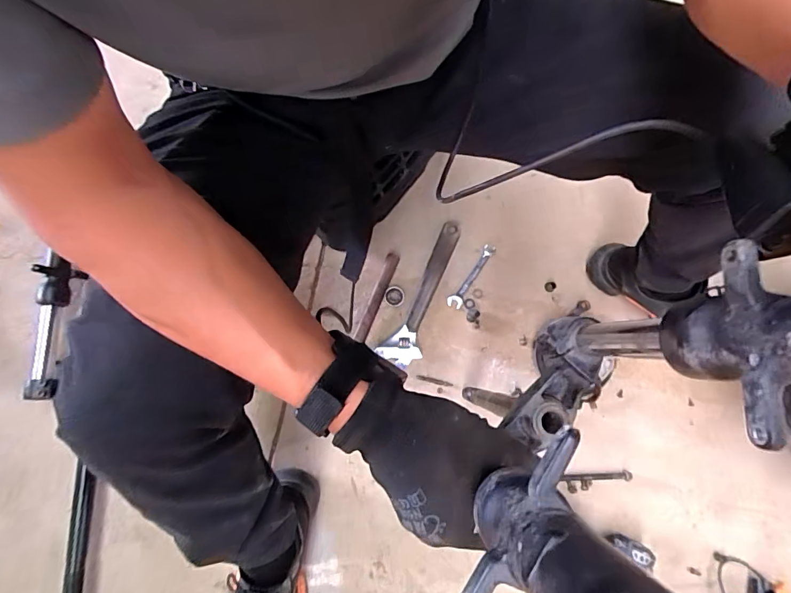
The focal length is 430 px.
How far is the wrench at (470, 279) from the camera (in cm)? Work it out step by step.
Opposite edges: (493, 247), (450, 307)
Physical size across the view ~ 12.9 cm
Size in pixels = sqrt((493 - 450)**2 + (307 - 247)**2) = 74 px
Depth = focal length * physical size / size in pixels = 430 * 12.9 / 74 = 75.0 cm
